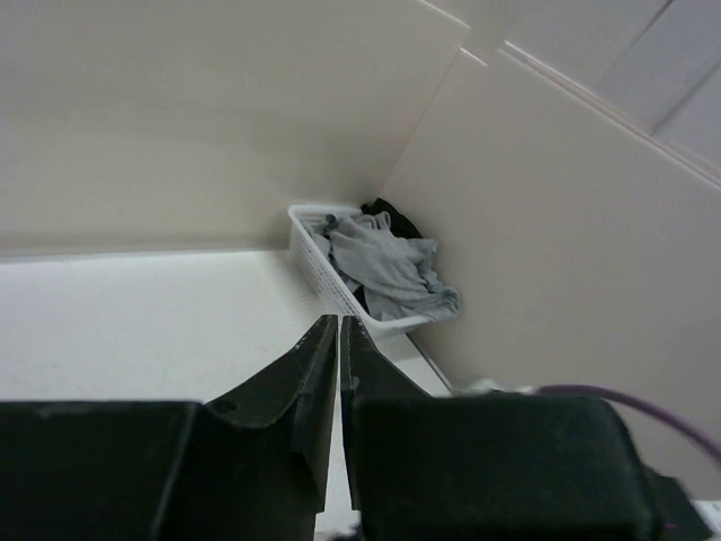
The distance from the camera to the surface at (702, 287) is 61.1 cm.
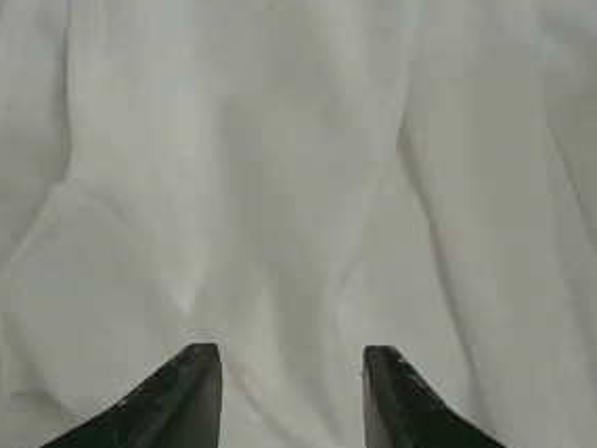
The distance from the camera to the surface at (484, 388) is 25.4 cm.
